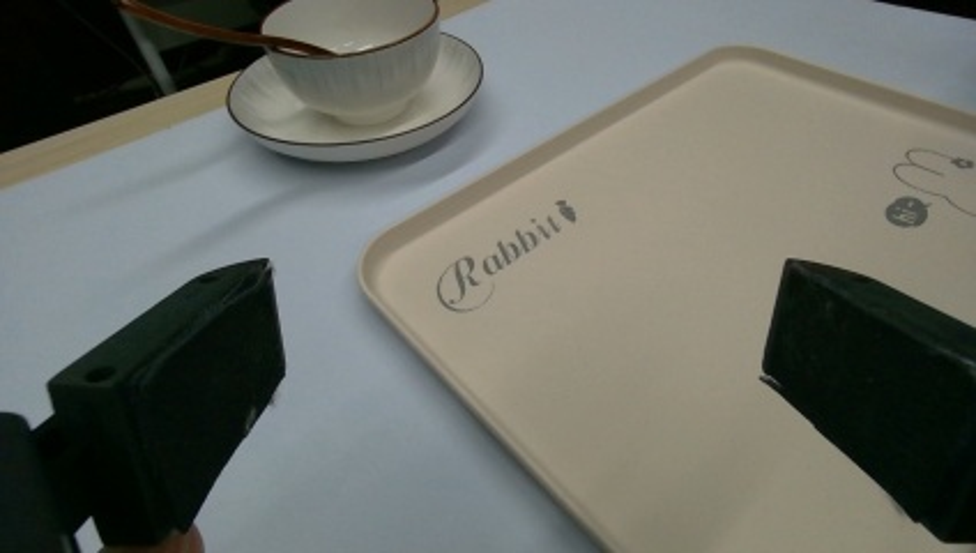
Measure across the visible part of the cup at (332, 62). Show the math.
Physical size ≈ 10.1 cm
Opposite edges: (270, 62), (436, 62)
Size in the image = 436 - 270 = 166 px
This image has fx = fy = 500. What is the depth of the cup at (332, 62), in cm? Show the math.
Distance = focal length * physical size / size in the image = 500 * 10.1 / 166 = 30.4 cm
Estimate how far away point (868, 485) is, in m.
0.183
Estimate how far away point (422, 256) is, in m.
0.270
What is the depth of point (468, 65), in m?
0.369
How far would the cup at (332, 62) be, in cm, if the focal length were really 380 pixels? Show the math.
Distance = focal length * physical size / size in the image = 380 * 10.1 / 166 = 23.1 cm
